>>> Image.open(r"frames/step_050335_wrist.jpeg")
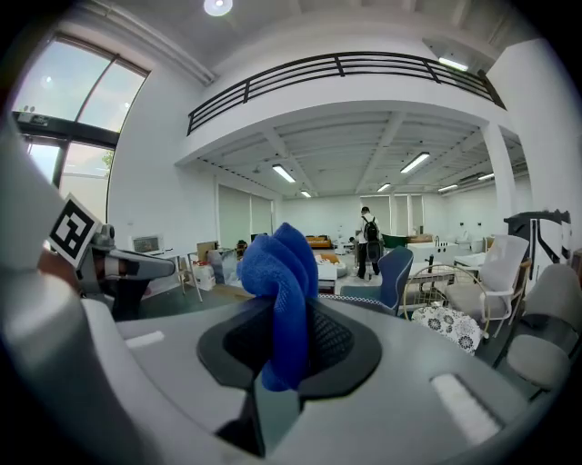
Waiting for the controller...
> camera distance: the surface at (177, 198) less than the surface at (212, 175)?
Yes
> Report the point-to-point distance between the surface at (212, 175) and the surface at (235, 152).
1.05 metres
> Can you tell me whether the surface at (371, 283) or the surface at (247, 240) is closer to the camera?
The surface at (371, 283)
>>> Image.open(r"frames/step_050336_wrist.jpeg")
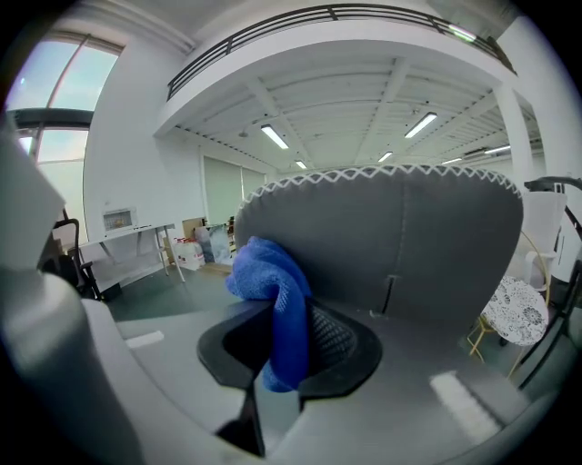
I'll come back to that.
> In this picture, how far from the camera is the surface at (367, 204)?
0.08 metres
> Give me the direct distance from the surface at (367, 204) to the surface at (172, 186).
3.25 metres
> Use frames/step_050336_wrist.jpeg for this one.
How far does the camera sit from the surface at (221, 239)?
2.70 metres
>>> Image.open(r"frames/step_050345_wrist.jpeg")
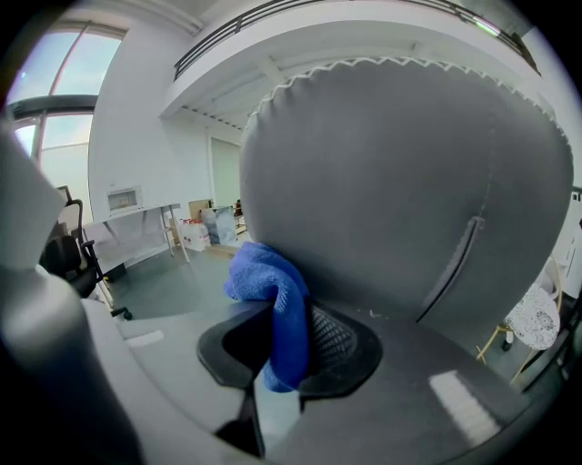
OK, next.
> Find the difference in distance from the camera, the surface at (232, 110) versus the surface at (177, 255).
0.55 metres
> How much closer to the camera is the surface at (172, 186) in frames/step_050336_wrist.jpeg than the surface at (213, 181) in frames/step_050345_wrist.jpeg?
0.73 metres
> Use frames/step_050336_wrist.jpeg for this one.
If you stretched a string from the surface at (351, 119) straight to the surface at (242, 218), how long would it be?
3.53 metres
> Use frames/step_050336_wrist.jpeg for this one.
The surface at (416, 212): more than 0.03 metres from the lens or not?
Yes
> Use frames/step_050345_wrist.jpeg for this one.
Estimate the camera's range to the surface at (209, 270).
1.38 metres
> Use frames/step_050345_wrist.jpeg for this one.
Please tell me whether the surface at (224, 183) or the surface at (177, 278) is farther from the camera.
The surface at (224, 183)
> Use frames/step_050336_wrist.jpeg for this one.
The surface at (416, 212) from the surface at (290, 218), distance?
0.09 metres
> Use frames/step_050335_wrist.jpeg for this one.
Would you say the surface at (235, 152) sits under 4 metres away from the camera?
Yes
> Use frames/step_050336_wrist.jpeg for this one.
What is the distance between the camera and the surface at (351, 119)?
2.37 metres
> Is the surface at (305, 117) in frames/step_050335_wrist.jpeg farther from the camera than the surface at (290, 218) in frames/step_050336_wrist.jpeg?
Yes
